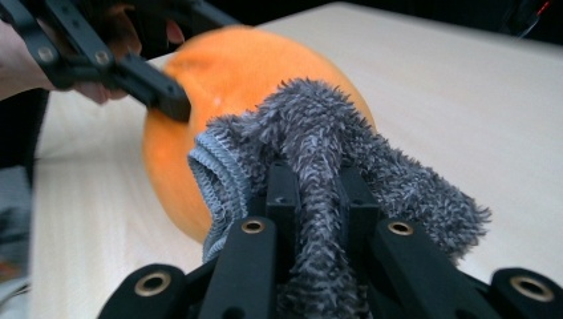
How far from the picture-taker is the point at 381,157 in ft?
0.356

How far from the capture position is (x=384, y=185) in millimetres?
101

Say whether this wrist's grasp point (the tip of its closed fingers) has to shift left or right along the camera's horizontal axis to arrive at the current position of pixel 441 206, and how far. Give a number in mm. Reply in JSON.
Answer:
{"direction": "right", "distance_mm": 44}

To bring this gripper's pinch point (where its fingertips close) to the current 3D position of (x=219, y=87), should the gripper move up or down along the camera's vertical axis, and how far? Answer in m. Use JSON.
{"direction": "up", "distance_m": 0.038}

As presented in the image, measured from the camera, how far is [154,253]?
20.1 centimetres

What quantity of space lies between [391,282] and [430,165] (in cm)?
20.0

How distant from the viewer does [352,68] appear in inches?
15.05

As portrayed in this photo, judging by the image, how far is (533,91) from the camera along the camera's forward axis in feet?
0.971

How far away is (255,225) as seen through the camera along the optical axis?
0.234ft

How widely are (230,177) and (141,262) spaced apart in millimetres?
145

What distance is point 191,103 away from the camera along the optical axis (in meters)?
0.124

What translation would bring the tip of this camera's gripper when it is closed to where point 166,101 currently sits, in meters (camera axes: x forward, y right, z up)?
(0.013, -0.059, 0.034)

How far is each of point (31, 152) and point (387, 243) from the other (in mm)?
383

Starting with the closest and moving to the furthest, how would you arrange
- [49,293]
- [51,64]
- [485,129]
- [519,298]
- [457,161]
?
[519,298] → [51,64] → [49,293] → [457,161] → [485,129]

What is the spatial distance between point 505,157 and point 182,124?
247mm

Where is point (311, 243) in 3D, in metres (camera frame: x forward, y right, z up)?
(0.076, 0.008, -0.022)

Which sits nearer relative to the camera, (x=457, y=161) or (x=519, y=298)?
(x=519, y=298)

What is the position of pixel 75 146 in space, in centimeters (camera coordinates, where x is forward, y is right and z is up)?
(31.5, -22.6, 1.5)

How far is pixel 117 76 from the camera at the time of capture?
127mm

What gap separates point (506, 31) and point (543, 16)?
0.155m

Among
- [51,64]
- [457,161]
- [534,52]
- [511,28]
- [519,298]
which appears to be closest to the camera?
[519,298]

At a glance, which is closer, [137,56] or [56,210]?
[137,56]

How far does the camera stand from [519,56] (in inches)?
14.08

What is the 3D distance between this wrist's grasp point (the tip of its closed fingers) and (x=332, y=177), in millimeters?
25

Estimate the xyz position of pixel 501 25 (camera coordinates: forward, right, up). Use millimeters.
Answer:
(1326, 1024, 623)

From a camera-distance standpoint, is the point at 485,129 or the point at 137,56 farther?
the point at 485,129

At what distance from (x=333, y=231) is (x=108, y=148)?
0.304 m
